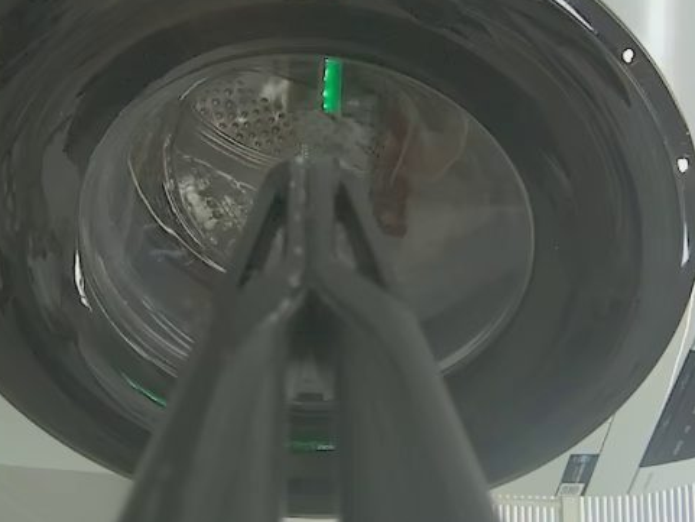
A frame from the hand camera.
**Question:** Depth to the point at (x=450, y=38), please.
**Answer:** About 36.9 centimetres.

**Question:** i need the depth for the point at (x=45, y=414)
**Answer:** About 55.3 centimetres.

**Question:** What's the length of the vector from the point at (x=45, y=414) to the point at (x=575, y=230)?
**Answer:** About 40.6 centimetres.

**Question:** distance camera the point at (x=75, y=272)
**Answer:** About 49.9 centimetres.

